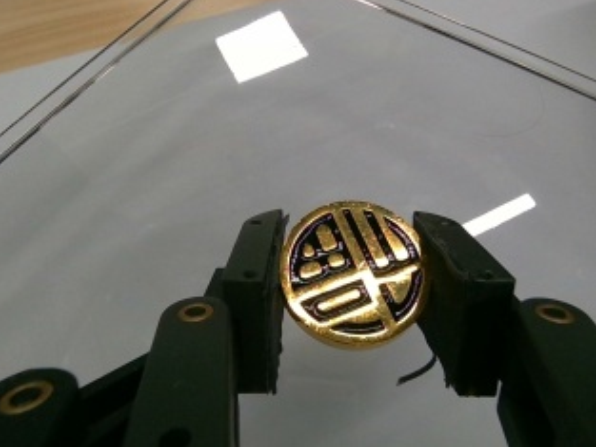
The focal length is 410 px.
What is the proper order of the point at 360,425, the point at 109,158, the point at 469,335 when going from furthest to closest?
the point at 109,158
the point at 360,425
the point at 469,335

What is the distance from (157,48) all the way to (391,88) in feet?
0.387

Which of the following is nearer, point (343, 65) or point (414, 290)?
point (414, 290)

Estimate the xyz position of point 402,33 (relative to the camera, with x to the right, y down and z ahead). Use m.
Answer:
(0.057, -0.103, 0.220)

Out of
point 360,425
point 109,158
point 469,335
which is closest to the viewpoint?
point 469,335

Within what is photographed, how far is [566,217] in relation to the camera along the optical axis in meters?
0.173

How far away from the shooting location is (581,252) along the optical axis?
166 millimetres

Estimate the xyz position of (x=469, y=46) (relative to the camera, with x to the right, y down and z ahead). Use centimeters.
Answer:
(9.3, -9.6, 21.8)

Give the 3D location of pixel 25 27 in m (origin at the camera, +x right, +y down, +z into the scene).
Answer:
(-0.137, -0.099, 0.210)

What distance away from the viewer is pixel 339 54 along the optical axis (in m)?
0.210

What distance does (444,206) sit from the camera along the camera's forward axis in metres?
0.173

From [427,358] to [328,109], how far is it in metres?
0.117

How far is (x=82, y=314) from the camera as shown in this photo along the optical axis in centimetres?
14.7

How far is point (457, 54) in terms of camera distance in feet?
0.703

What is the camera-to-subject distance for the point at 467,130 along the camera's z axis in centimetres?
19.2

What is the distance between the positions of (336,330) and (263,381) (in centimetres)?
1.7

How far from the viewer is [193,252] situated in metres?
0.159

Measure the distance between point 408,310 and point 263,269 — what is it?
31mm

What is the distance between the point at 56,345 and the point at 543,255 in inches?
7.32

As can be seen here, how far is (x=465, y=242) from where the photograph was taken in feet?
0.275

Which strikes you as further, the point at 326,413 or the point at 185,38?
the point at 185,38

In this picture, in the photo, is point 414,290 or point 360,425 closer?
point 414,290

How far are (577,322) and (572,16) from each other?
24.8 cm
